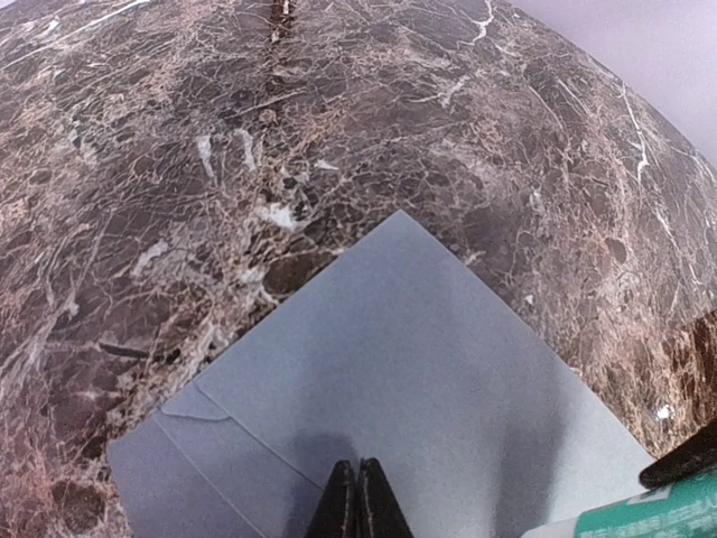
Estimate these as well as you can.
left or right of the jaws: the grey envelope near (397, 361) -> Confirmed: right.
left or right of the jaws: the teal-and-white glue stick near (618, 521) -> Confirmed: right.
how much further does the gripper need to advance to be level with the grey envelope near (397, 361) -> 3.1 centimetres along the approach axis.
